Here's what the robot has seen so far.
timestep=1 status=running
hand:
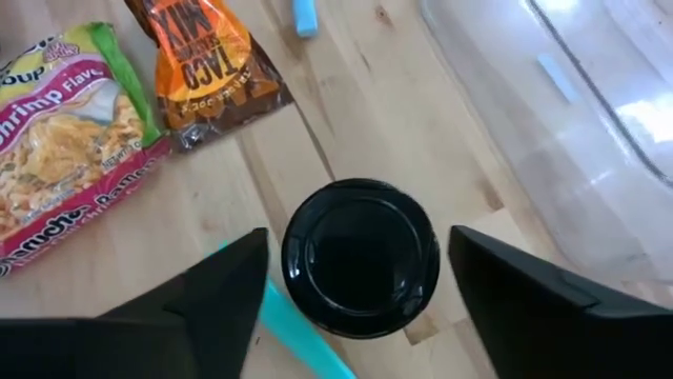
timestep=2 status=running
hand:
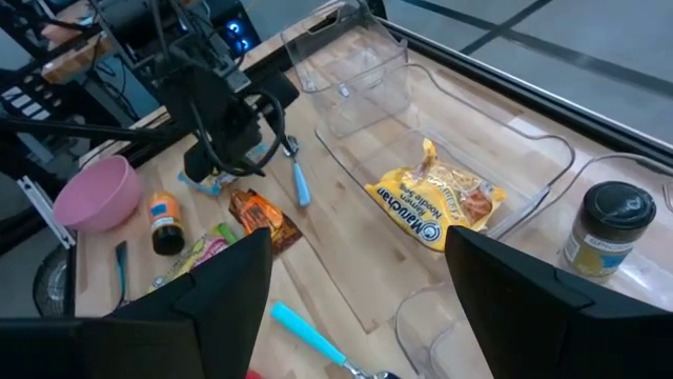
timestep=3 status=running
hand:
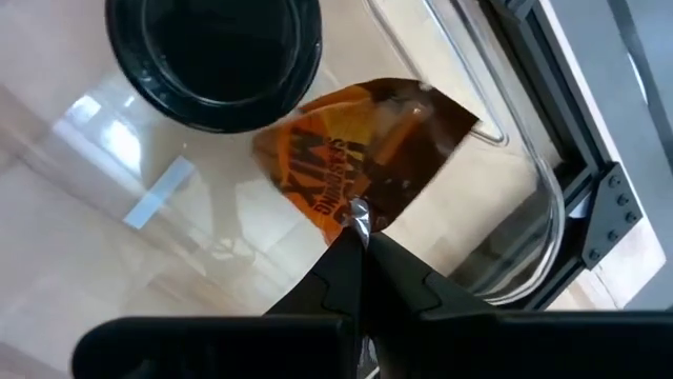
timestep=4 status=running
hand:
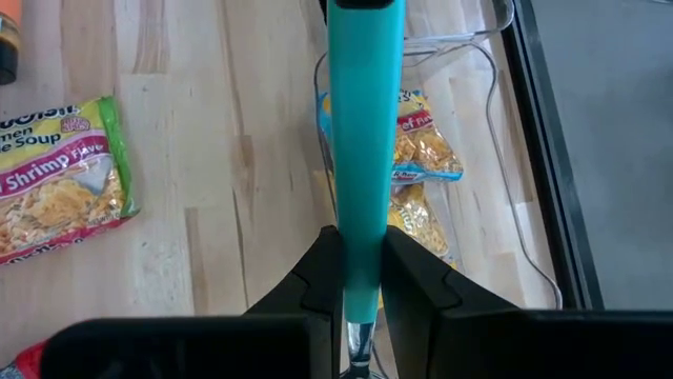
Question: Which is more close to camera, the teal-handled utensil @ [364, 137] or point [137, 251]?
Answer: The closer one is the teal-handled utensil @ [364, 137].

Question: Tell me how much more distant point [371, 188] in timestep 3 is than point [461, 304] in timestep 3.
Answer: Close to 4.1 cm.

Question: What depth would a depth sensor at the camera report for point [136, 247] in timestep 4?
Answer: 29.0 cm.

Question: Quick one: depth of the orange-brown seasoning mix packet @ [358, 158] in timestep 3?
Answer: About 10.5 cm from the camera.

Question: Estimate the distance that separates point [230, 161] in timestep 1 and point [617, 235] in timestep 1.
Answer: approx 23.5 cm

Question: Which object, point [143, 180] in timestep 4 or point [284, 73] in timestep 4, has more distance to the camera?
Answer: Point [284, 73] in timestep 4.

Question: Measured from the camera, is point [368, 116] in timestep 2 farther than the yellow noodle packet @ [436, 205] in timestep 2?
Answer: yes

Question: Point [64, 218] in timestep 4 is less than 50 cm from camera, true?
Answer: yes

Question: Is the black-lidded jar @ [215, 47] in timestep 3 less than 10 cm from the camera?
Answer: yes

